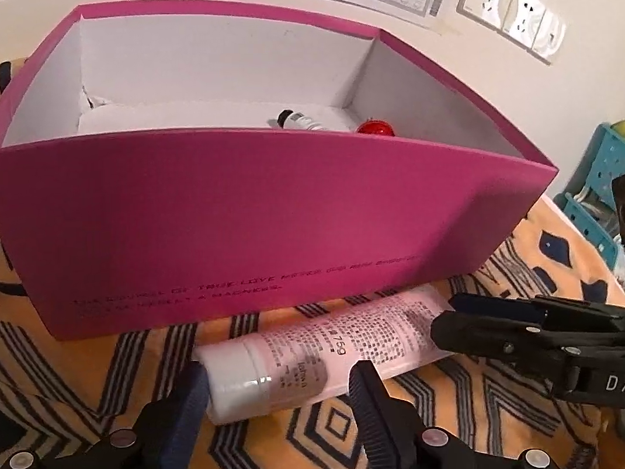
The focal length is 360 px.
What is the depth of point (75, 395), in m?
0.135
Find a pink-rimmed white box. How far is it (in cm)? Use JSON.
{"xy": [147, 194], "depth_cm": 10.4}
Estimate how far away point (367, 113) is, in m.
0.347
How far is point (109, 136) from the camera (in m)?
0.084
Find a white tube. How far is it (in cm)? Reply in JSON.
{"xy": [290, 365], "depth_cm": 13.6}
